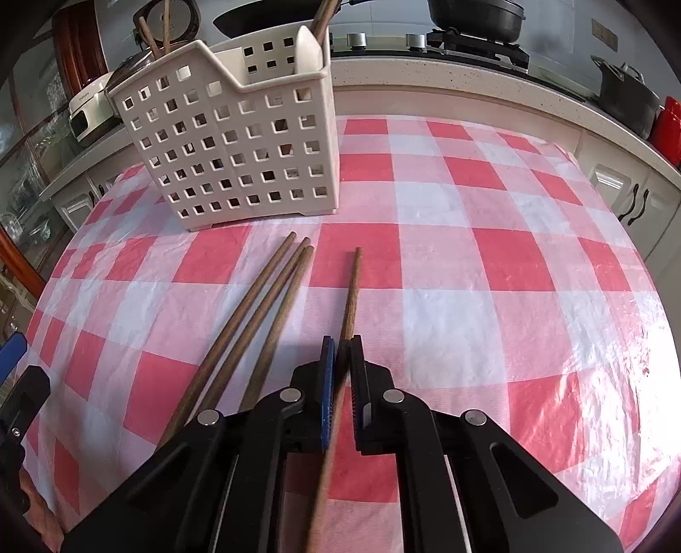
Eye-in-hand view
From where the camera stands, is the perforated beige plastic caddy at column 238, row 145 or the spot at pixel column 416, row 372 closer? The spot at pixel column 416, row 372.
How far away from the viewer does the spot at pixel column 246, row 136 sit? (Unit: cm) 14.0 cm.
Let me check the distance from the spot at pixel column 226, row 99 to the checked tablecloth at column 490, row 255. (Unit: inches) 7.8 in.
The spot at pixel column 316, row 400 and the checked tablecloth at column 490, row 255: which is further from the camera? The checked tablecloth at column 490, row 255.
